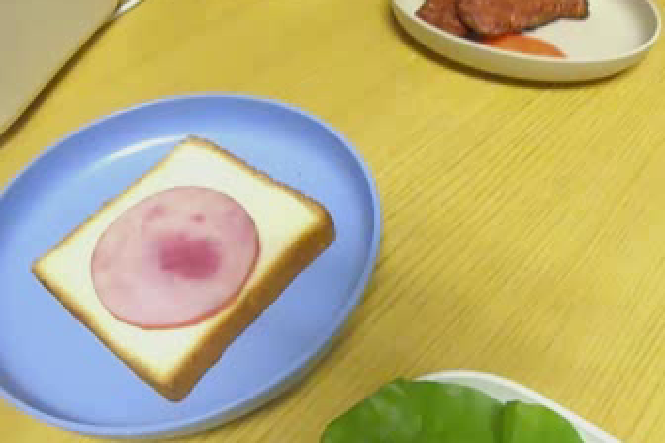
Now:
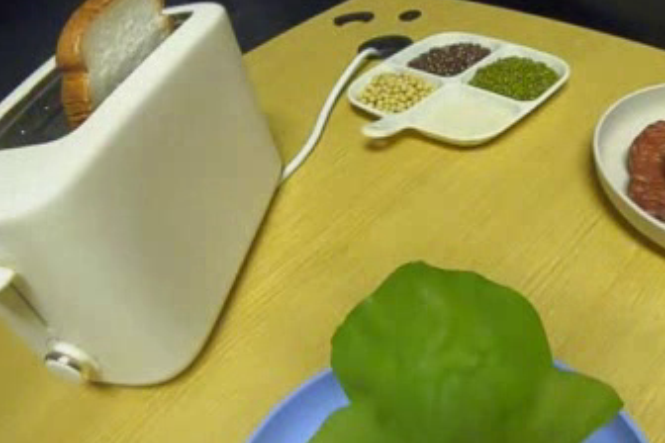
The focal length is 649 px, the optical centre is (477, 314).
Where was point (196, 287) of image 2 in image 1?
[13, 77]
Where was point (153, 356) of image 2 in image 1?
out of view
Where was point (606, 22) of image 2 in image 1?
out of view
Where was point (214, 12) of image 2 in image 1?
out of view
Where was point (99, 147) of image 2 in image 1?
out of view
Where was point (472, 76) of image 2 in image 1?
out of view
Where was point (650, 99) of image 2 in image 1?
out of view
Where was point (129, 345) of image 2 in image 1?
out of view
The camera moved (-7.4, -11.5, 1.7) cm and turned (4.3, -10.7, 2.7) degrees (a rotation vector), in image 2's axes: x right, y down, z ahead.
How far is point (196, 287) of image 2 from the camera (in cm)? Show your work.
Match in image 1: (13, 77)
Lens distortion: too large to triangulate
Depth ≈ 34.6 cm
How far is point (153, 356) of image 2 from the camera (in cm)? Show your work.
Match in image 1: out of view, so can't triangulate
Depth ≈ 32.4 cm
